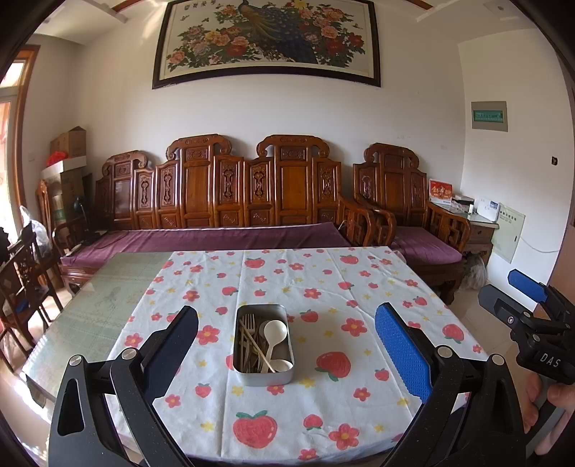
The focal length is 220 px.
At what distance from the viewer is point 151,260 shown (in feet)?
2.741

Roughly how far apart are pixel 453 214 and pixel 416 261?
0.603 metres

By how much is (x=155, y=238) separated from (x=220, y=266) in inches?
32.50

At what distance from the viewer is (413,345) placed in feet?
0.243

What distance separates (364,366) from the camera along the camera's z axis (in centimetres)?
42.2

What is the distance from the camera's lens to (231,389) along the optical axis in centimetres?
36.8

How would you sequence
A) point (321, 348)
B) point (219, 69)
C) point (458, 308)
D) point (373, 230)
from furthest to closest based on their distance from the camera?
point (458, 308), point (219, 69), point (373, 230), point (321, 348)

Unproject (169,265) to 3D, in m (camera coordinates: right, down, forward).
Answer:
(-0.480, 0.085, 0.807)

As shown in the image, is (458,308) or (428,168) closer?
(458,308)

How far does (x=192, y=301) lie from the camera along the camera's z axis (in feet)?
2.031

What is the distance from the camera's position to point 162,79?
3.777 ft

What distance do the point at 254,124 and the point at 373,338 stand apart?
1.504 meters

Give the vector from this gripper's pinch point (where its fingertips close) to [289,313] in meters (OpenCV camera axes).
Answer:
(0.007, 0.156, 0.466)

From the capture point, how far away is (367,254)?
0.935 m

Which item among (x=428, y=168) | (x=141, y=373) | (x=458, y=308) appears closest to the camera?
(x=141, y=373)

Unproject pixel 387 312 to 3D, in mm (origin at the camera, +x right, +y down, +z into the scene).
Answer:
(50, 34, 99)

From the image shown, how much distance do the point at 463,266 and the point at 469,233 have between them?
0.234 metres

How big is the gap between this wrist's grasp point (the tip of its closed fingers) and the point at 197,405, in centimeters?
38.1

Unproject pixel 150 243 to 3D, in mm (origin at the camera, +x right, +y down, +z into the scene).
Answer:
(-890, -7, 1243)

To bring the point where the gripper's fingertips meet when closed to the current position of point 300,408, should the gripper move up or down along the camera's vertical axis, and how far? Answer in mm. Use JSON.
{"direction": "down", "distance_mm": 277}

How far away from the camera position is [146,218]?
4.836ft

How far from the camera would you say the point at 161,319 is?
53.0 centimetres

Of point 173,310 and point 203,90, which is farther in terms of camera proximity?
point 203,90

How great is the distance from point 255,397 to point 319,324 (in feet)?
0.865

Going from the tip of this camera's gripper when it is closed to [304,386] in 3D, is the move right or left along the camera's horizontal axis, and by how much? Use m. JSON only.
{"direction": "right", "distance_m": 0.036}

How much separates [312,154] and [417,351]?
1.582m

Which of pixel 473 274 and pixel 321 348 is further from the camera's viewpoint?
pixel 473 274
